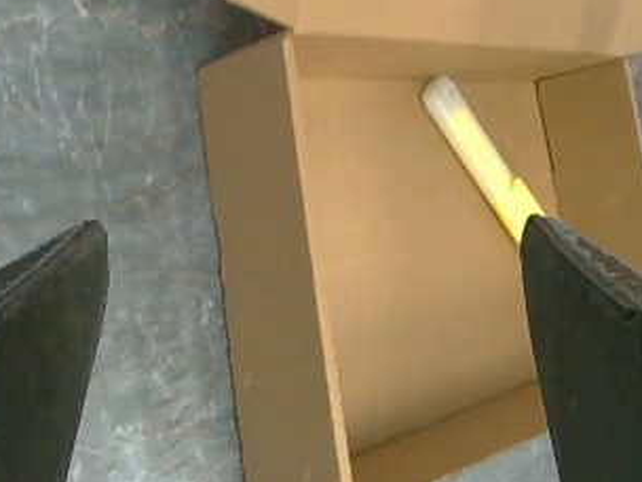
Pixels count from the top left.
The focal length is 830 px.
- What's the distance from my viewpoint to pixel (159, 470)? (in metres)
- 0.329 metres
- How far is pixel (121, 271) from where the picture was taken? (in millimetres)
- 321 millimetres
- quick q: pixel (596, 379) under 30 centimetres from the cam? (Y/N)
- Y
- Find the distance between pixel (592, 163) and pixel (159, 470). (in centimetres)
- 30.8 centimetres
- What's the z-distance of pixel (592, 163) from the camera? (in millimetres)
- 493 millimetres
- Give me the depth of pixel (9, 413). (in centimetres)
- 10.7 centimetres
